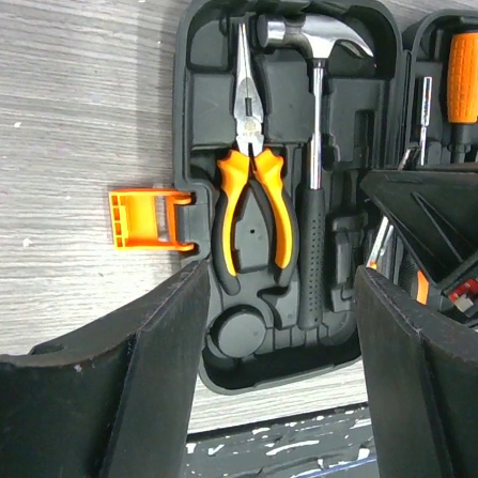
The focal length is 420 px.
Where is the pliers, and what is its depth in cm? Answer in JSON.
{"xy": [235, 167], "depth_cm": 25.0}
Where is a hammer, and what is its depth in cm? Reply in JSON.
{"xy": [313, 34], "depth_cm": 24.9}
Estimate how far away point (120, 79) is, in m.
0.235
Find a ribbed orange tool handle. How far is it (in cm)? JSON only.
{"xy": [468, 60], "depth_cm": 29.6}
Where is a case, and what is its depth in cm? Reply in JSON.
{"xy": [257, 349], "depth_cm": 29.9}
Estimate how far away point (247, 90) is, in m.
0.245
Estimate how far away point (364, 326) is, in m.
0.128
